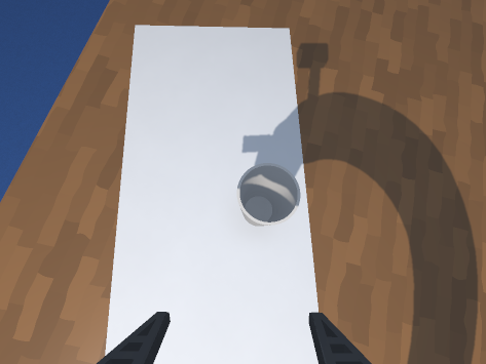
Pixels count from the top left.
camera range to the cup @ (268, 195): 0.35 meters
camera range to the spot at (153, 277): 0.34 meters
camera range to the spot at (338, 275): 0.35 meters
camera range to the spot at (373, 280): 0.35 meters
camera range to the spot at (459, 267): 0.36 meters
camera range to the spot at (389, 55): 0.46 meters
